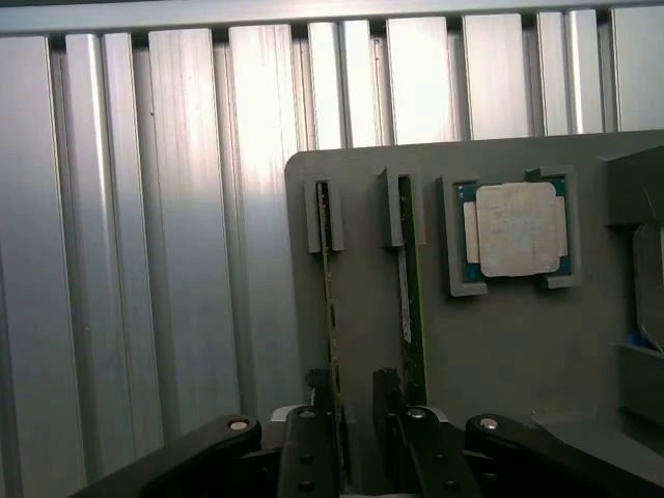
Query: I need to know if the spot at (359, 117) is closer than 10 cm to the camera.
Result: no
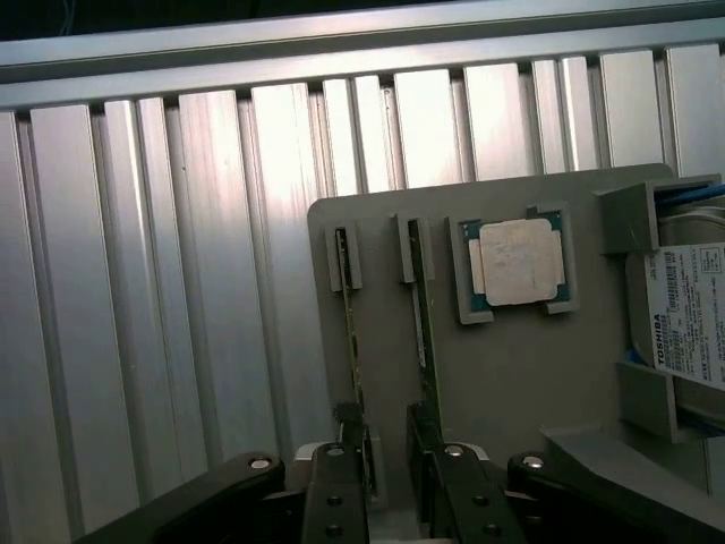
Query: I need to know if the spot at (116, 45) is closer than 60 cm to the camera.
Result: yes
